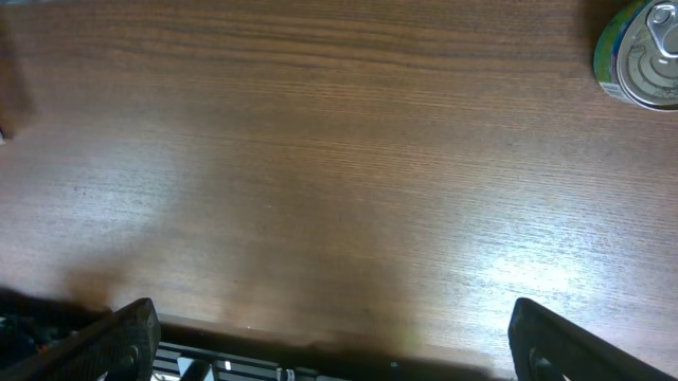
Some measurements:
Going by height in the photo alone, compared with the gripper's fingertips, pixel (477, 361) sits lower.
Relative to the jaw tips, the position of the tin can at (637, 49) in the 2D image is higher.
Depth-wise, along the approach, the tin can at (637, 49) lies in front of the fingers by 15.8 centimetres.
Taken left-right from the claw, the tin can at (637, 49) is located 18.6 centimetres to the right.
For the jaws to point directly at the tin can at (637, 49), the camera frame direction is up.
